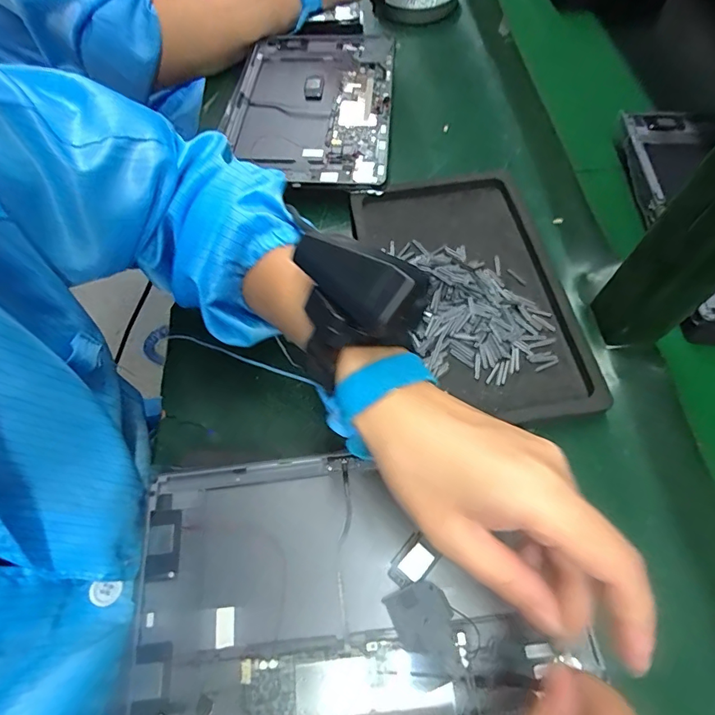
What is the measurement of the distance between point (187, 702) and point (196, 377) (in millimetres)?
208

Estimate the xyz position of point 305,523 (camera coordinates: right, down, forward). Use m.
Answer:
(-0.033, 0.106, 0.286)

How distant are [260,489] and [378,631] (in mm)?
110

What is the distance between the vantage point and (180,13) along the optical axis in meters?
0.546

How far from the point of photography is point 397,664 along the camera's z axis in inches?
9.63

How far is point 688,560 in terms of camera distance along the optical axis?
0.936 ft

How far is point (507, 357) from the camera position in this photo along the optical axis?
0.345m

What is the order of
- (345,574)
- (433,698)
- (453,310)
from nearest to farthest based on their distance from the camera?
1. (433,698)
2. (345,574)
3. (453,310)

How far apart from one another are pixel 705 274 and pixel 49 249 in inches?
15.11

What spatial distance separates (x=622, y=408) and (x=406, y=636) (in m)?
0.217

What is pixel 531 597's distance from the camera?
0.186m

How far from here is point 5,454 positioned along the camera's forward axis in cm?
22.9

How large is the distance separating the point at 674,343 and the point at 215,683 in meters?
0.404

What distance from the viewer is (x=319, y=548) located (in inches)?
11.00

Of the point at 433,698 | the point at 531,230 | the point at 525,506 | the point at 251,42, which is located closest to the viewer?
the point at 525,506

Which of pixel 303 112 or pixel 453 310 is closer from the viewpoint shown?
pixel 453 310

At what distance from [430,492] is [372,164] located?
1.133 feet

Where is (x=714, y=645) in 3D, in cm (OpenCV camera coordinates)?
(21.3, 17.2, 26.7)

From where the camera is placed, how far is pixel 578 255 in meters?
0.402

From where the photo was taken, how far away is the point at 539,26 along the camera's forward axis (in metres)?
0.685

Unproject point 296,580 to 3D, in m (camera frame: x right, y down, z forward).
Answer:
(-0.037, 0.135, 0.271)

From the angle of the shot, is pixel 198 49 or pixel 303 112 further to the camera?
pixel 198 49

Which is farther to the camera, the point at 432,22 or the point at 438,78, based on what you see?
the point at 432,22
